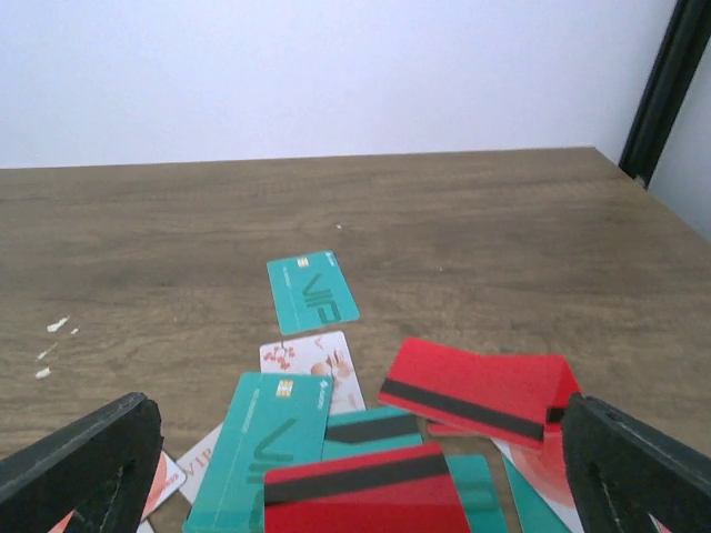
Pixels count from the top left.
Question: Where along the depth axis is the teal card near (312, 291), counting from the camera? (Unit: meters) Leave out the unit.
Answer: 0.317

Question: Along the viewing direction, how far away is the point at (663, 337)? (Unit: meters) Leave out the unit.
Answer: 0.267

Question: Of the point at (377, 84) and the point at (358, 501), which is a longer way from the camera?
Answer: point at (377, 84)

